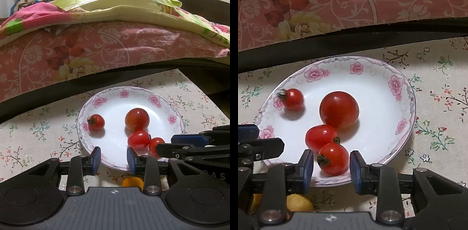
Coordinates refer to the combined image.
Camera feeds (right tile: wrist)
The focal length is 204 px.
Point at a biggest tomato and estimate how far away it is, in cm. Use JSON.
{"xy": [339, 111], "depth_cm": 20.8}
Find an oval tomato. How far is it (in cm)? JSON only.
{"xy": [321, 137], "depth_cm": 20.0}
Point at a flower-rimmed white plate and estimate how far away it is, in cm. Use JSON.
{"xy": [407, 93], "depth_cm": 20.9}
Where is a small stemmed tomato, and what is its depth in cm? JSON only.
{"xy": [292, 98], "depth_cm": 25.1}
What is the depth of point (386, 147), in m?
0.186
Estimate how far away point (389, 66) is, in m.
0.241
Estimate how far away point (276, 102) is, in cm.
26.4
